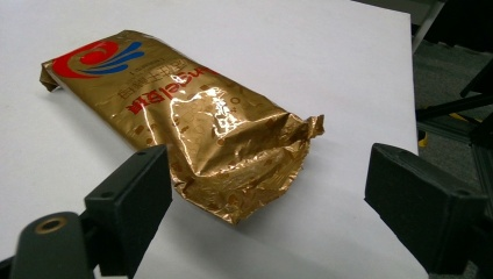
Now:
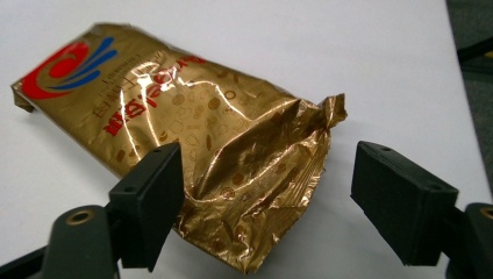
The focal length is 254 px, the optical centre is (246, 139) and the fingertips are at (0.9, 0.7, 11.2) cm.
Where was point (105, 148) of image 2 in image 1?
[125, 122]
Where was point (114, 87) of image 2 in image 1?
[140, 78]
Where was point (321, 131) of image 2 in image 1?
[302, 142]
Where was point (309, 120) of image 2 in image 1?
[295, 130]
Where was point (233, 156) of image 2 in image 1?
[231, 146]
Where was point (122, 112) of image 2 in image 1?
[145, 97]
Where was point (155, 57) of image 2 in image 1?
[176, 63]
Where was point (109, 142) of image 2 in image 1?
[130, 118]
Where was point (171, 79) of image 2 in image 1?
[188, 81]
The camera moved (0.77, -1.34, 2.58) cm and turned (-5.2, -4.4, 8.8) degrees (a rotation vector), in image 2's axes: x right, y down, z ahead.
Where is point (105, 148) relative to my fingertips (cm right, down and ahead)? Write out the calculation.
In image 1: (125, 122)
Lens distortion: small
Without the rotation = (125, 122) rotated by (5.2, 4.4, -8.8) degrees = (144, 117)
Shift in x = 144 - 105 = 39 px
Pixels from centre = 144 - 246 = -102 px
Depth = (focal length * move right - pixels from centre * move ahead) / shift = (254 * 0.77 - (-102) * 2.58) / 39 = (195.58 - (-263.16)) / 39 = 458.74 / 39 = 11.8 cm
Right of the camera = (x - centre x) * depth / focal length = (105 - 246) * 11.8 / 254 = -6.6 cm
Down from the camera = (y - centre y) * depth / focal length = (148 - 139) * 11.8 / 254 = 0.4 cm
Offset = (right, down, depth) - fingertips = (-6.6, 0.4, 11.8) - (0.9, 0.7, 11.2) = (-7.5, -0.3, 0.6) cm
Between the fingers? no
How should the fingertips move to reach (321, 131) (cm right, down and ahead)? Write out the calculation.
In image 1: (302, 142)
Lens distortion: small
Without the rotation = (302, 142) rotated by (5.2, 4.4, -8.8) degrees = (321, 108)
Shift in y = 108 - 131 = -23 px
Pixels from centre = 108 - 139 = -31 px
Depth = (focal length * move down - pixels from centre * move ahead) / shift = (254 * (-1.34) - (-31) * 2.58) / (-23) = (-340.36 - (-79.98)) / (-23) = -260.38 / (-23) = 11.3 cm
Right of the camera = (x - centre x) * depth / focal length = (321 - 246) * 11.3 / 254 = 3.3 cm
Down from the camera = (y - centre y) * depth / focal length = (131 - 139) * 11.3 / 254 = -0.4 cm
Offset = (right, down, depth) - fingertips = (3.3, -0.4, 11.3) - (0.9, 0.7, 11.2) = (2.4, -1.1, 0.1) cm
Between the fingers? maybe
